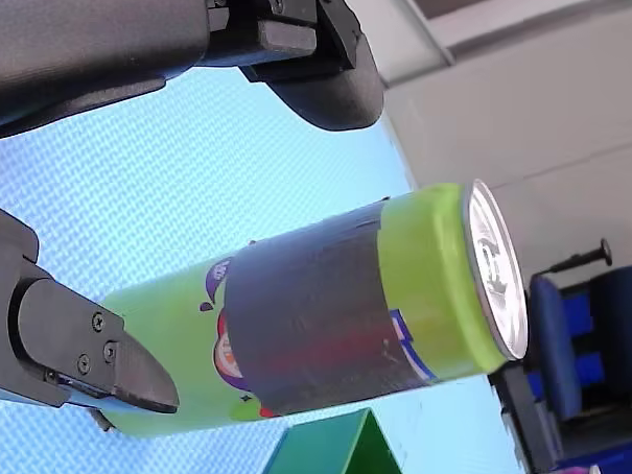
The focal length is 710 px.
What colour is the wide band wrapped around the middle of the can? The band around the can is dark grey.
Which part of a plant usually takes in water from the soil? The roots
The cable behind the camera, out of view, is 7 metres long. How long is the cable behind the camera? The cable is 7 metres long.
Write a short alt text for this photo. A drink can with a band around it lies tilted near the dark fingers of a robot gripper, above a light blue textured surface.
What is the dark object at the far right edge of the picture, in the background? A chair with blue parts
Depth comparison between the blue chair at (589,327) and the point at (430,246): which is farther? the blue chair at (589,327)
